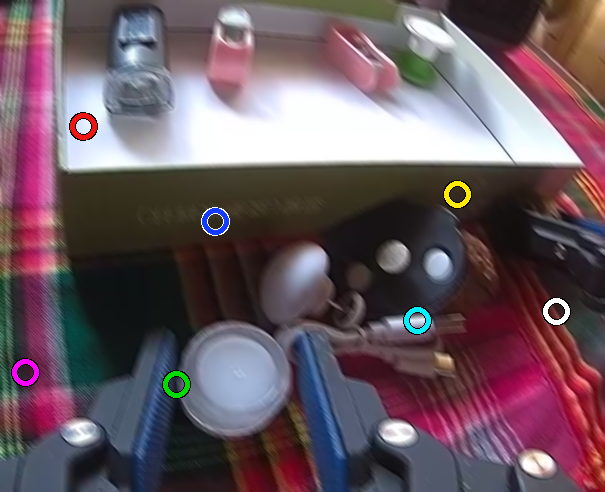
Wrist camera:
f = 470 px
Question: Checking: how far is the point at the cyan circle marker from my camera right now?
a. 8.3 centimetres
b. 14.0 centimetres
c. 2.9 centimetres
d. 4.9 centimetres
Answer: b.

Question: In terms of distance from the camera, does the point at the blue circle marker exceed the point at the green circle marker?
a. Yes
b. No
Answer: a.

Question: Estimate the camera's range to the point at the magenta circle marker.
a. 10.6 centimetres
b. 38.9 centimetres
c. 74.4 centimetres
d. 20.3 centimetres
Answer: a.

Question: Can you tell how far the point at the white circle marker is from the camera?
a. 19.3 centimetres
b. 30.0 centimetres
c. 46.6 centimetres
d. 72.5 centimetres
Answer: a.

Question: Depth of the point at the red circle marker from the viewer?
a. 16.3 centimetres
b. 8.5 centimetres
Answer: a.

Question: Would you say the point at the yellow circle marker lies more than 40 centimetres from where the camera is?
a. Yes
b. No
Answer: b.

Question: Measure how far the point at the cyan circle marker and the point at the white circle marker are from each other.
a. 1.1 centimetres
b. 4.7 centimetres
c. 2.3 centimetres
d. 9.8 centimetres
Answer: d.

